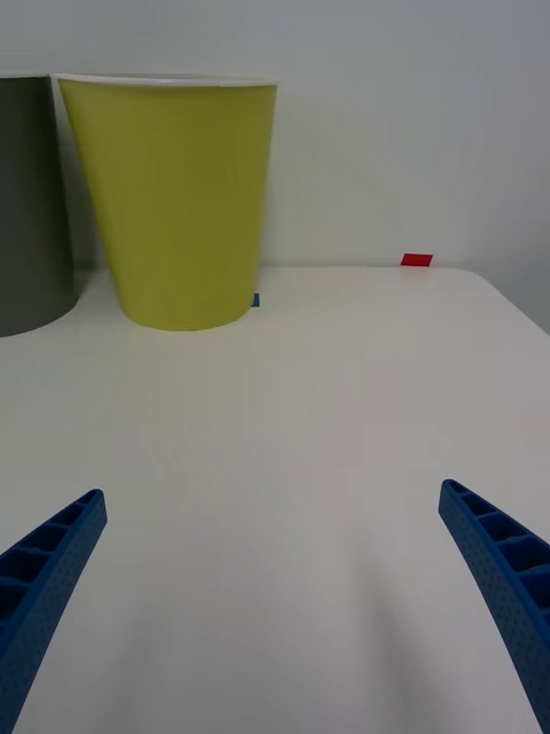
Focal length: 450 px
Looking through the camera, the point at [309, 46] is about 49.1 centimetres away.
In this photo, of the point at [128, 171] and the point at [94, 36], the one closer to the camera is the point at [128, 171].
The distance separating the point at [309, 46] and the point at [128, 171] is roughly 27.7 centimetres.
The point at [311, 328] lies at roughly 49.7 centimetres from the camera.
